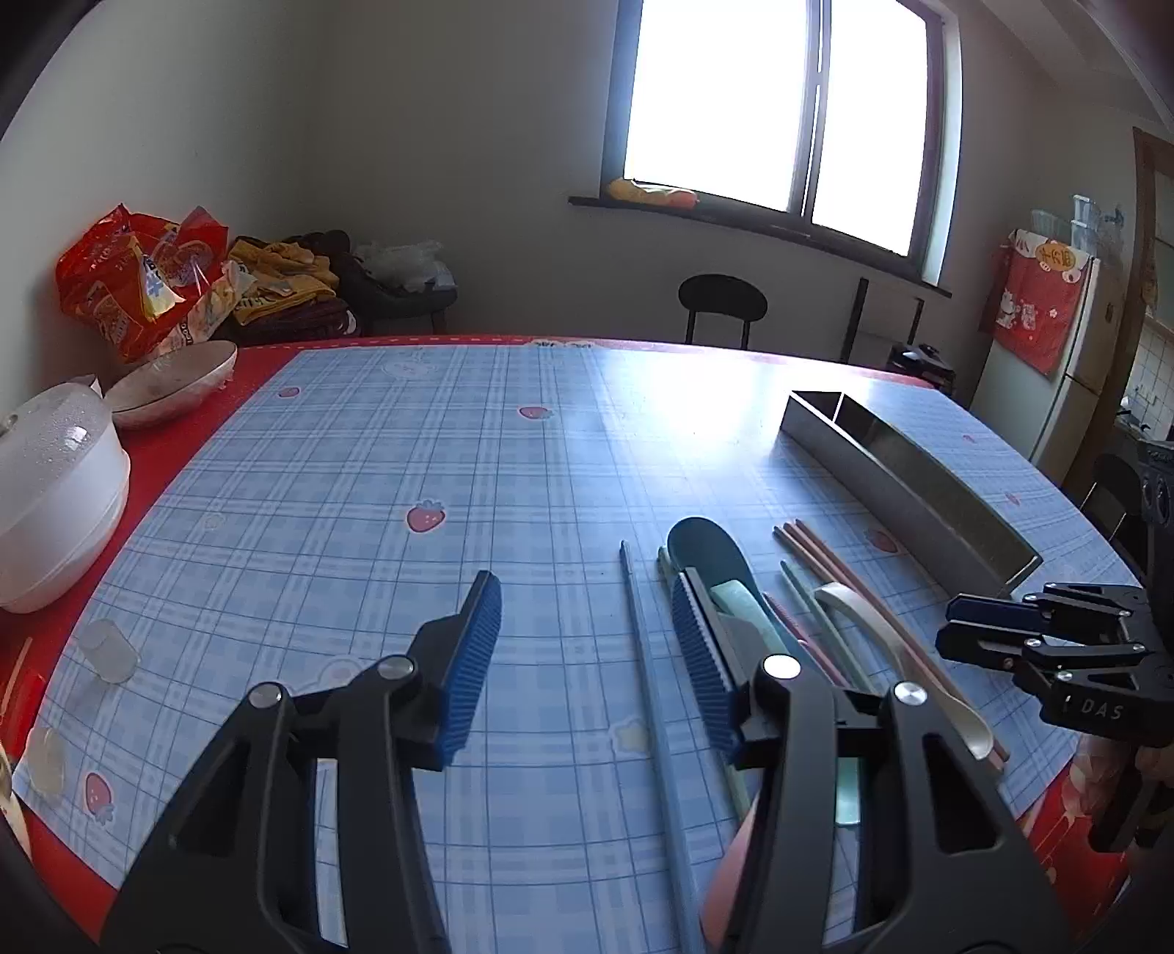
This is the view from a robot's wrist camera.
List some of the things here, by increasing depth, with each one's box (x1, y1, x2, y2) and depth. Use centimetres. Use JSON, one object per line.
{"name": "gray rectangular tray", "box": [781, 391, 1042, 597], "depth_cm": 22.6}
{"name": "yellow cloth", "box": [230, 239, 338, 326], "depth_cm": 72.0}
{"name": "black chair", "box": [679, 274, 768, 350], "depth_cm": 110.7}

